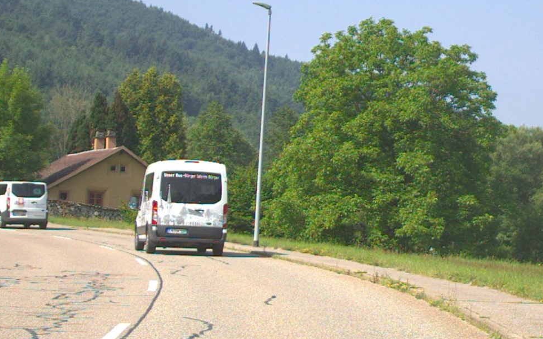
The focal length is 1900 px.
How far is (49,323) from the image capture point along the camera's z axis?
2083 cm

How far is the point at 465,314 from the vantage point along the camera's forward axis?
2305 centimetres

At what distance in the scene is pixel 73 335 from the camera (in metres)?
19.1

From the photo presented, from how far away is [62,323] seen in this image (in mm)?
20904

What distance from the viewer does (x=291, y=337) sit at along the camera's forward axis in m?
19.3
